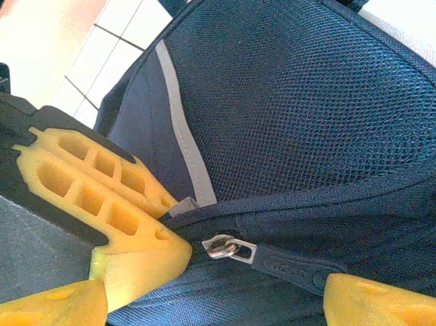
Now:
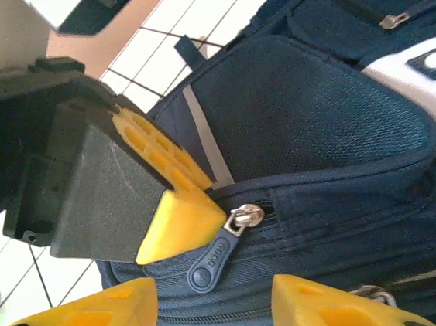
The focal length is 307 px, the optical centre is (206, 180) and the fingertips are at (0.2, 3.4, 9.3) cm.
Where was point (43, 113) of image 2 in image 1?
out of view
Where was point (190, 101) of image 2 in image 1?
[163, 61]
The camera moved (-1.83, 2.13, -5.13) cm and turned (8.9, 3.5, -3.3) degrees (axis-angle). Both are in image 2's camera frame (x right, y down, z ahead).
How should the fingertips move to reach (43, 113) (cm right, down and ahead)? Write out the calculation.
Same point in image 1: out of view, so can't triangulate
Estimated depth ≈ 10.3 cm
Right of the camera = (x − centre x) × depth ÷ focal length = (43 − 206) × 10.3 ÷ 307 = -5.5 cm
Down from the camera = (y − centre y) × depth ÷ focal length = (113 − 180) × 10.3 ÷ 307 = -2.2 cm
From the fingertips = (right, down, depth) − fingertips = (-5.5, -2.2, 10.3) − (0.2, 3.4, 9.3) = (-5.7, -5.6, 1.0) cm
If I closed now, would that point be between the fingertips? no
